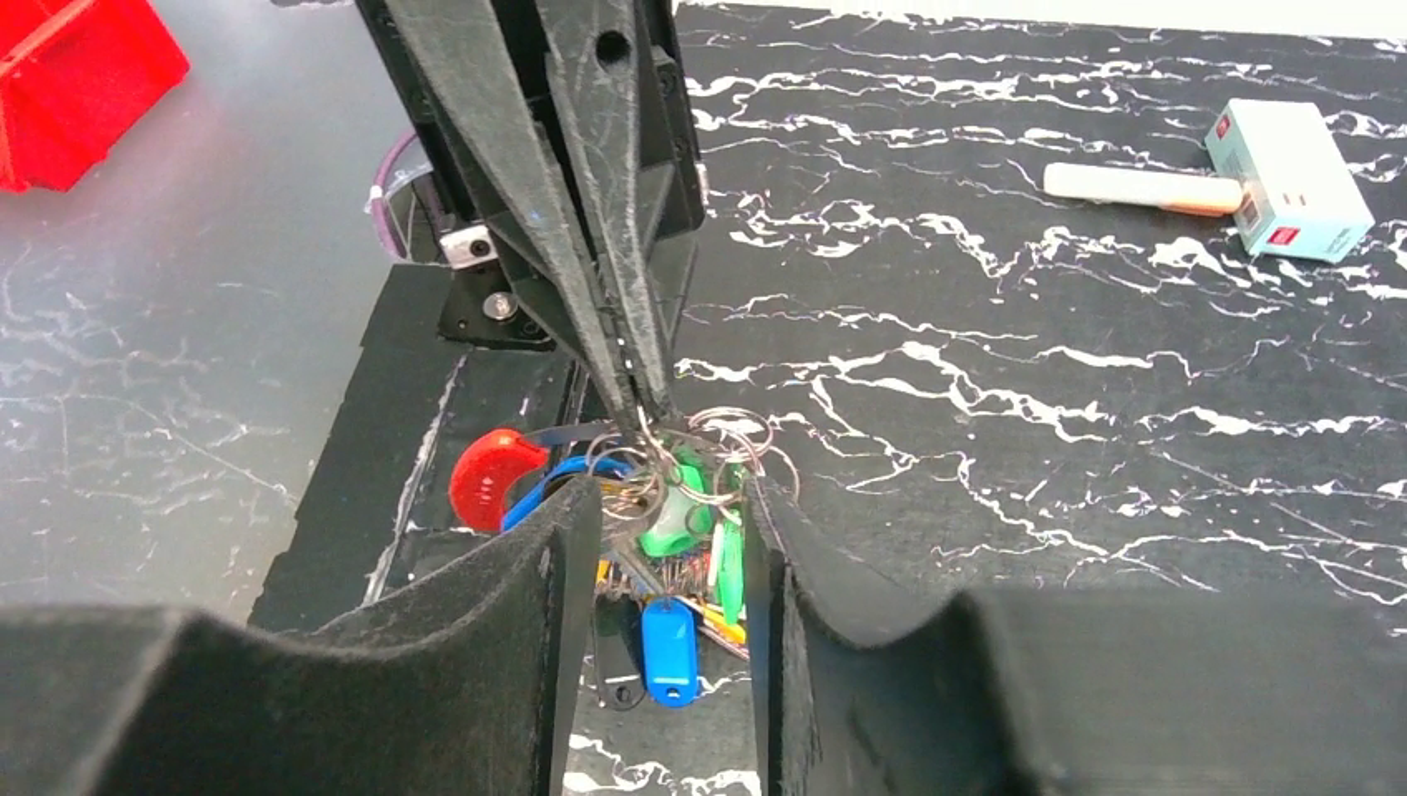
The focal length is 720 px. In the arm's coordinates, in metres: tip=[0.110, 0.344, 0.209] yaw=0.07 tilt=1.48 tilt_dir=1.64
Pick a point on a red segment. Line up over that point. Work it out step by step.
Red segment: pixel (500, 456)
Spot straight below the gripper: (682, 694)
Gap right in the image ≈ -0.048 m
Gap up in the image ≈ 0.032 m
Image right, in the arm's axes = (cos(yaw), sin(yaw)) = (cos(0.07), sin(0.07)) = (0.998, 0.070)
Image up, in the arm's axes = (-sin(yaw), cos(yaw)) = (-0.070, 0.998)
Move = gap right × image right + gap up × image up = -0.048 × (0.998, 0.070) + 0.032 × (-0.070, 0.998) = (-0.050, 0.029) m
Target = tip + move = (0.110, 0.344) + (-0.050, 0.029) = (0.060, 0.373) m
Length of the move = √((-0.050)² + 0.029²) = 0.058 m
Lined up to begin with (within 0.02 m)? 0.058 ≥ 0.02, so no
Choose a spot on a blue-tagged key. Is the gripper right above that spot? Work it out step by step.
Blue-tagged key: pixel (666, 622)
Spot straight below the gripper: (682, 694)
Gap right in the image ≈ -0.006 m
Gap up in the image ≈ 0.025 m
Image right, in the arm's axes = (cos(yaw), sin(yaw)) = (cos(0.07), sin(0.07)) = (0.998, 0.070)
Image up, in the arm's axes = (-sin(yaw), cos(yaw)) = (-0.070, 0.998)
Move = gap right × image right + gap up × image up = -0.006 × (0.998, 0.070) + 0.025 × (-0.070, 0.998) = (-0.008, 0.025) m
Target = tip + move = (0.110, 0.344) + (-0.008, 0.025) = (0.102, 0.369) m
Length of the move = √((-0.008)² + 0.025²) = 0.026 m
Lined up (within 0.02 m)? 0.026 ≥ 0.02, so no
